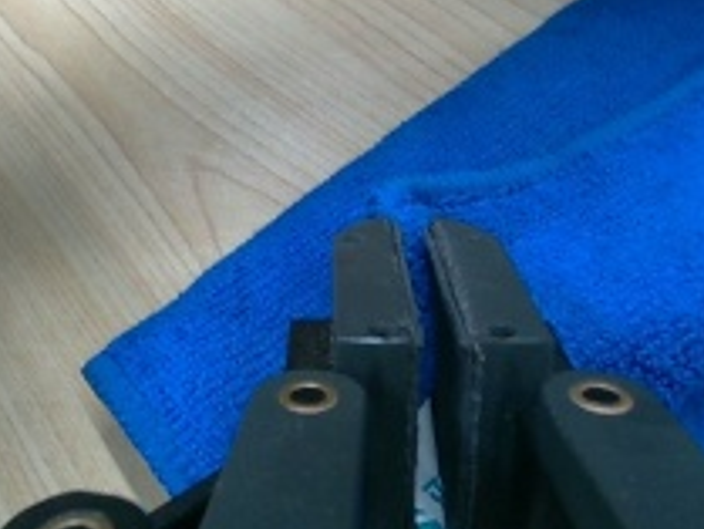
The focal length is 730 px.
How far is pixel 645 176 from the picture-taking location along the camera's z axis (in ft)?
0.515

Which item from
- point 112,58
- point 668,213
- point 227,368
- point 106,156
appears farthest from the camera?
point 112,58

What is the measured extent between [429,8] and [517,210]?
0.293 feet

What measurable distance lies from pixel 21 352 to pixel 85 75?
3.59 inches

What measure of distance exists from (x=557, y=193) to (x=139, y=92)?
0.122 meters

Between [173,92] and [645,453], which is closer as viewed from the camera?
[645,453]

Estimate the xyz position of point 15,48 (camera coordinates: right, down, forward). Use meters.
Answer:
(-0.107, -0.068, 0.227)

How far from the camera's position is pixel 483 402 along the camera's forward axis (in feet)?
0.251

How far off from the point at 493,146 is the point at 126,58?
118 mm

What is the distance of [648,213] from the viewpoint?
0.482 ft

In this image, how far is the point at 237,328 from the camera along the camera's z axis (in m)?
0.130

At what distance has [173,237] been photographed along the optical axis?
0.579ft

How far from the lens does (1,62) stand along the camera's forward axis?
0.224 meters

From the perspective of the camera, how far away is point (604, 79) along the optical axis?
0.571 ft

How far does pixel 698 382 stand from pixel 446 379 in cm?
5.5

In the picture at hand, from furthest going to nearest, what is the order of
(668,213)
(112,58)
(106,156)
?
(112,58)
(106,156)
(668,213)

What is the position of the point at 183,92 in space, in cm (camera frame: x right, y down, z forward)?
(-4.8, -4.9, 20.5)

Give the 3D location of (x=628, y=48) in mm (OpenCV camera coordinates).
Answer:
(68, -53, 179)

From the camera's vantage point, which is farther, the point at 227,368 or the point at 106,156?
the point at 106,156

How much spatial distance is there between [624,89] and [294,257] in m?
0.090

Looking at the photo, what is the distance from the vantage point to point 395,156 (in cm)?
16.4

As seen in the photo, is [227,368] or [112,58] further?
[112,58]

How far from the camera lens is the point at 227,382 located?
0.121m
